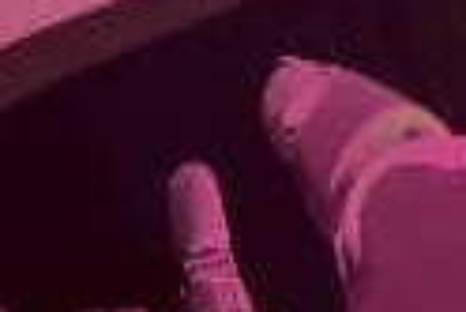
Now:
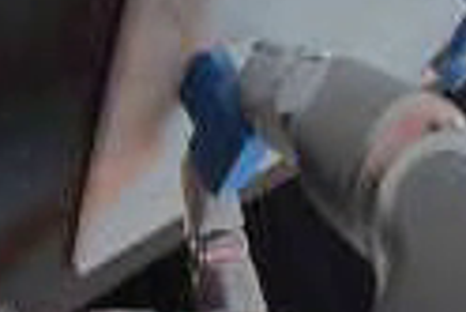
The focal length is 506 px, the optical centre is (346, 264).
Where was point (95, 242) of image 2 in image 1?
out of view
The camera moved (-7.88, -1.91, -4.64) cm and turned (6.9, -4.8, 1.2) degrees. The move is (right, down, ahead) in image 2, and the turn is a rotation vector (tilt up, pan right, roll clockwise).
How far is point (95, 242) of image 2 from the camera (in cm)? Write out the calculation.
In image 1: out of view, so can't triangulate
Depth ≈ 18.3 cm
